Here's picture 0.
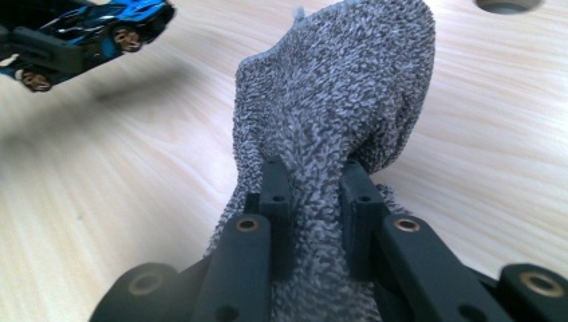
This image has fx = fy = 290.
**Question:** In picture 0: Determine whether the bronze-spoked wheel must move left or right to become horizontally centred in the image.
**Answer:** right

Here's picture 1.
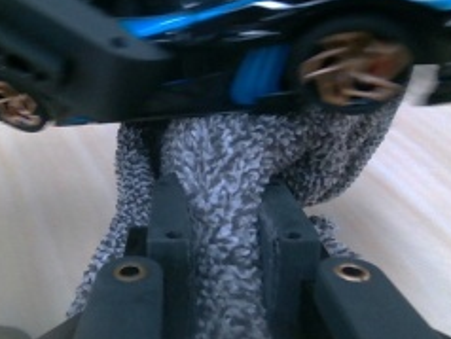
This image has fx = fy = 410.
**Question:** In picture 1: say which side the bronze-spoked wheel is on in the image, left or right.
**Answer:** right

